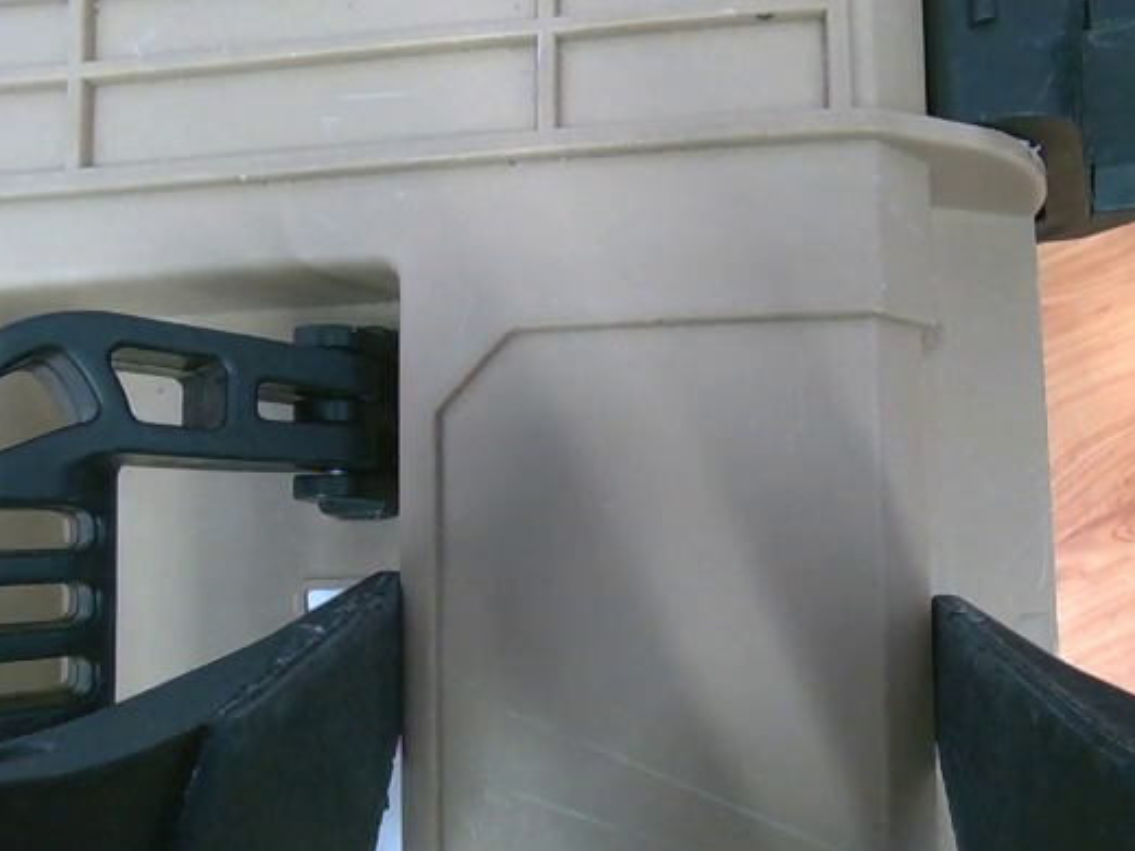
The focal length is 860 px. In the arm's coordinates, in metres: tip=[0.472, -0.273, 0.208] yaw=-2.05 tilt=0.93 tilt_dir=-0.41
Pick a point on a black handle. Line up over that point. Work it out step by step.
Black handle: at (95, 425)
Where the gripper would land: (671, 604)
Error right in the picture ≈ -0.074 m
Error up in the picture ≈ 0.025 m
Picture right, in the arm's axes = (cos(yaw), sin(yaw)) = (cos(-2.05), sin(-2.05)) = (-0.461, -0.887)
Picture up, in the arm's axes = (-sin(yaw), cos(yaw)) = (0.887, -0.461)
Move = error right × picture right + error up × picture up = -0.074 × (-0.461, -0.887) + 0.025 × (0.887, -0.461) = (0.056, 0.054) m
Target = tip + move = (0.472, -0.273) + (0.056, 0.054) = (0.528, -0.219) m
Length of the move = √(0.056² + 0.054²) = 0.078 m
Lined up before moving (within 0.02 m)? 0.078 ≥ 0.02, so no
